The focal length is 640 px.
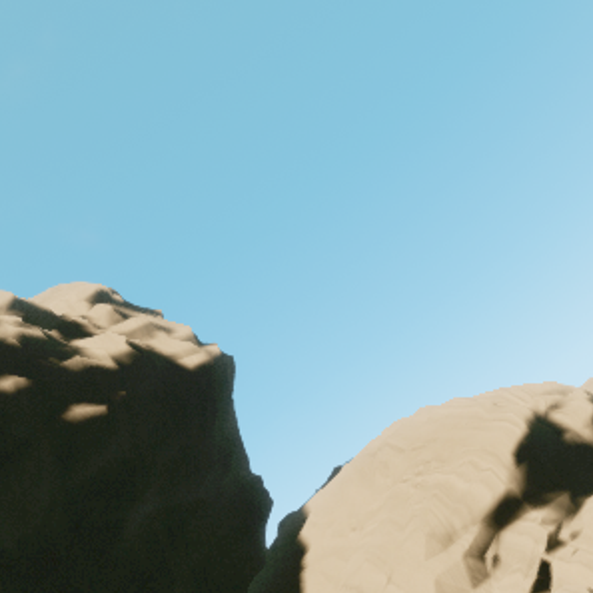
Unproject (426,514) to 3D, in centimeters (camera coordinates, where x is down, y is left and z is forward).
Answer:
(747, -437, 2064)

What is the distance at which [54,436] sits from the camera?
26586mm

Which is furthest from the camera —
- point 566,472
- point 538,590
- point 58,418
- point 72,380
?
point 72,380

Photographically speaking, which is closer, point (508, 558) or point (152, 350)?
point (508, 558)

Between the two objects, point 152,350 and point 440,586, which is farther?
point 152,350

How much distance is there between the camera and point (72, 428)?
27.2 metres

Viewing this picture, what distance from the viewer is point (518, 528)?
66.0 feet

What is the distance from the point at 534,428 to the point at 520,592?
7.92 metres

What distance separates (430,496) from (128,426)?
15436 millimetres

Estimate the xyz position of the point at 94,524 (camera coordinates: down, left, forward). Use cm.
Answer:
(987, 864, 2592)

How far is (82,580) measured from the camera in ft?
78.6

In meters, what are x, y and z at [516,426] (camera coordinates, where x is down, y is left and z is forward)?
(5.07, -8.24, 23.59)

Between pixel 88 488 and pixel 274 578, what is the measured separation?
8878mm

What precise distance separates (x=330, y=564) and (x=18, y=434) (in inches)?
554

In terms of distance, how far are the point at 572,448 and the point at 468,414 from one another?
4.19 metres

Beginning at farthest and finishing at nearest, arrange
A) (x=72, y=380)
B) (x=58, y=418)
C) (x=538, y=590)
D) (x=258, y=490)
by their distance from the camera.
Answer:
1. (x=258, y=490)
2. (x=72, y=380)
3. (x=58, y=418)
4. (x=538, y=590)

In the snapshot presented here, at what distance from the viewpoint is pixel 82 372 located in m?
31.3

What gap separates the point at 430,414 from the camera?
90.5 feet

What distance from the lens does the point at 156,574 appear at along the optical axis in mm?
26480

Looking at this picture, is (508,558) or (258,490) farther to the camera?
(258,490)

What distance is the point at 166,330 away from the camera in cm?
4203

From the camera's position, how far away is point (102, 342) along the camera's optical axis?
35328mm

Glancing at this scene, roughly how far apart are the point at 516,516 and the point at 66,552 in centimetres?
1729
